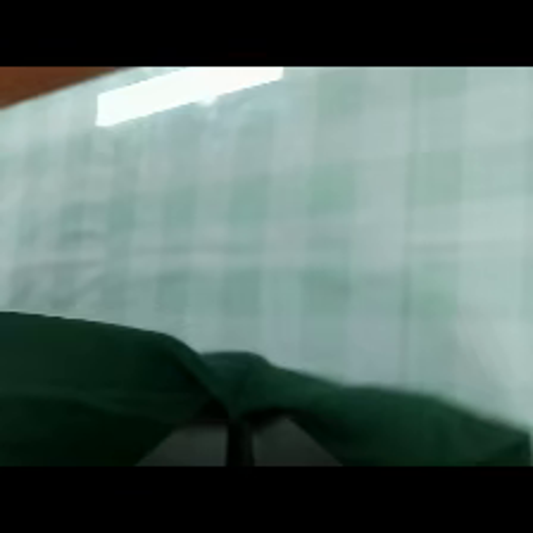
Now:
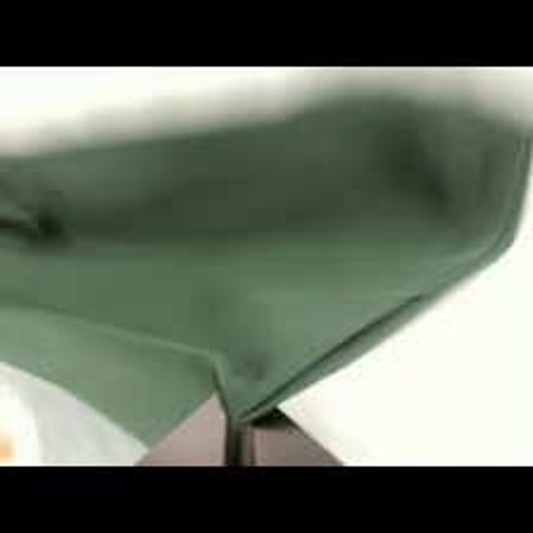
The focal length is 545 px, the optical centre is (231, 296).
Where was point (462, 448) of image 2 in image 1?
out of view
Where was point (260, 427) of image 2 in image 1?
on the gripper
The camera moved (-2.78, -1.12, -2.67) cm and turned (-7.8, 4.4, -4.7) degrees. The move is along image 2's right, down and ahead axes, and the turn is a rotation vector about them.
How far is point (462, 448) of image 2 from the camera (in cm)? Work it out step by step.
Match in image 1: out of view, so can't triangulate
Depth by eye ~ 40.2 cm
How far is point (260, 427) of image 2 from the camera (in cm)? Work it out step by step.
Match in image 1: it moves with the camera, so can't triangulate
Depth by eye ~ 15.7 cm
